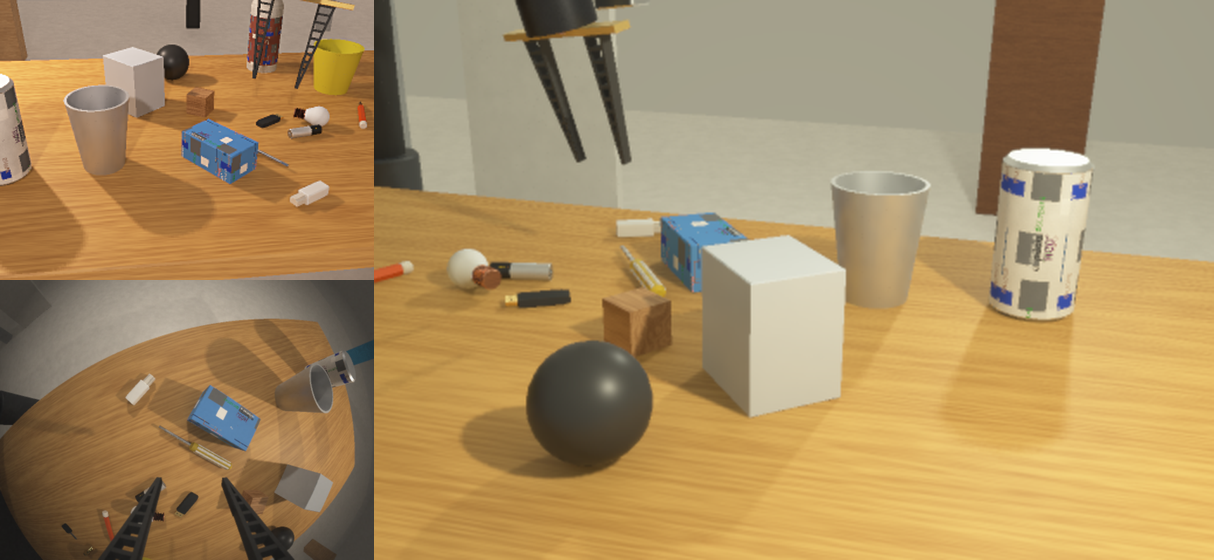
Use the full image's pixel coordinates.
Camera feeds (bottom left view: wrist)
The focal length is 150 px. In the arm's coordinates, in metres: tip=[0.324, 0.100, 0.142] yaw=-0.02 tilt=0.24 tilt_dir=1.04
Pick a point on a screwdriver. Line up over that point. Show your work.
Screwdriver: at (202, 451)
Going straight down, the gripper lands at: (181, 457)
Error right in the picture: about 0.029 m
Error up in the picture: about 0.012 m
Picture right, in the arm's axes = (cos(yaw), sin(yaw)) = (cos(-0.02), sin(-0.02)) = (1.000, -0.020)
Picture up, in the arm's axes = (-sin(yaw), cos(yaw)) = (0.020, 1.000)
Move = error right * picture right + error up * picture up = 0.029 * (1.000, -0.020) + 0.012 * (0.020, 1.000) = (0.029, 0.011) m
New position = tip + move = (0.324, 0.100) + (0.029, 0.011) = (0.353, 0.111) m
Length of the move = sqrt(0.029^2 + 0.011^2) = 0.031 m
Lined up to begin with (within 0.02 m)? 0.031 >= 0.02, so no
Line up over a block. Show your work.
Block: at (255, 500)
Going straight down, the gripper lands at: (181, 457)
Error right in the picture: about 0.115 m
Error up in the picture: about -0.071 m
Picture right, in the arm's axes = (cos(yaw), sin(yaw)) = (cos(-0.02), sin(-0.02)) = (1.000, -0.020)
Picture up, in the arm's axes = (-sin(yaw), cos(yaw)) = (0.020, 1.000)
Move = error right * picture right + error up * picture up = 0.115 * (1.000, -0.020) + (-0.071) * (0.020, 1.000) = (0.114, -0.073) m
New position = tip + move = (0.324, 0.100) + (0.114, -0.073) = (0.438, 0.027) m
Length of the move = sqrt(0.114^2 + (-0.073)^2) = 0.135 m
Lined up to begin with (within 0.02 m)? 0.135 >= 0.02, so no
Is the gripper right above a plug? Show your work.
Plug: at (186, 504)
Going straight down, the gripper lands at: (181, 457)
Error right in the picture: about 0.007 m
Error up in the picture: about -0.075 m
Picture right, in the arm's axes = (cos(yaw), sin(yaw)) = (cos(-0.02), sin(-0.02)) = (1.000, -0.020)
Picture up, in the arm's axes = (-sin(yaw), cos(yaw)) = (0.020, 1.000)
Move = error right * picture right + error up * picture up = 0.007 * (1.000, -0.020) + (-0.075) * (0.020, 1.000) = (0.005, -0.075) m
New position = tip + move = (0.324, 0.100) + (0.005, -0.075) = (0.329, 0.025) m
Length of the move = sqrt(0.005^2 + (-0.075)^2) = 0.075 m
Lined up (within 0.02 m)? 0.075 >= 0.02, so no
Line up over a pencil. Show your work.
Pencil: at (108, 524)
Going straight down, the gripper lands at: (181, 457)
Error right in the picture: about -0.127 m
Error up in the picture: about -0.128 m
Picture right, in the arm's axes = (cos(yaw), sin(yaw)) = (cos(-0.02), sin(-0.02)) = (1.000, -0.020)
Picture up, in the arm's axes = (-sin(yaw), cos(yaw)) = (0.020, 1.000)
Move = error right * picture right + error up * picture up = -0.127 * (1.000, -0.020) + (-0.128) * (0.020, 1.000) = (-0.130, -0.125) m
New position = tip + move = (0.324, 0.100) + (-0.130, -0.125) = (0.194, -0.025) m
Length of the move = sqrt((-0.130)^2 + (-0.125)^2) = 0.180 m
Lined up to begin with (within 0.02 m)? 0.180 >= 0.02, so no
